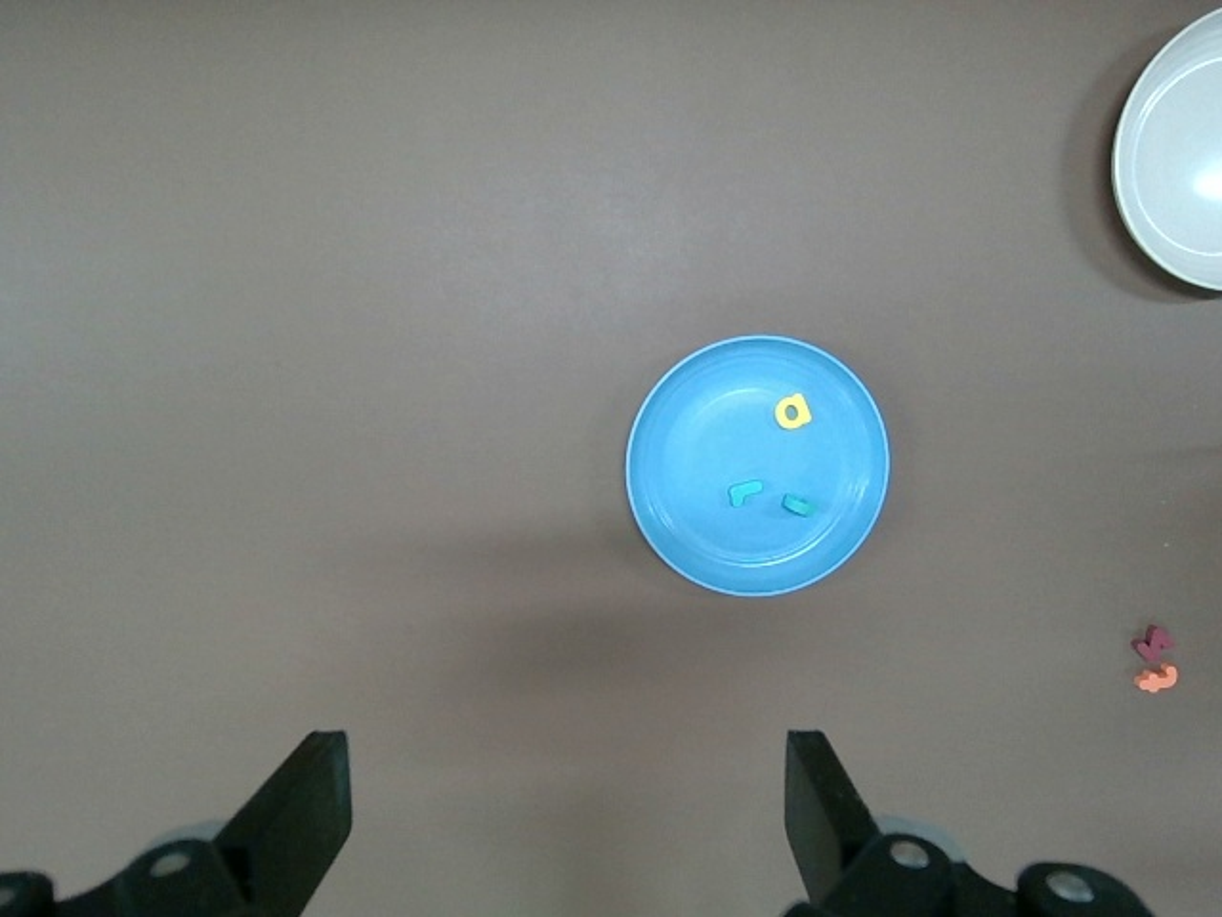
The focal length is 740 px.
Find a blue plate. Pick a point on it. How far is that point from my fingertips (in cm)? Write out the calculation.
Where the fingertips would meet: pixel (570, 746), depth ≈ 16.4 cm
Blue plate: pixel (753, 505), depth ≈ 57.3 cm
Ahead = object depth - fingertip depth = 57.3 - 16.4 = 40.9 cm
Right of the fingertips ≈ 11.6 cm
Down from the fingertips ≈ -3.2 cm
Distance = √(ahead² + right² + down²) = √(40.9² + 11.6² + (-3.2)²) = 42.6 cm
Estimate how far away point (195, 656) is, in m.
0.602
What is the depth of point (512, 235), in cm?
55.4
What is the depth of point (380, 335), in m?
0.565
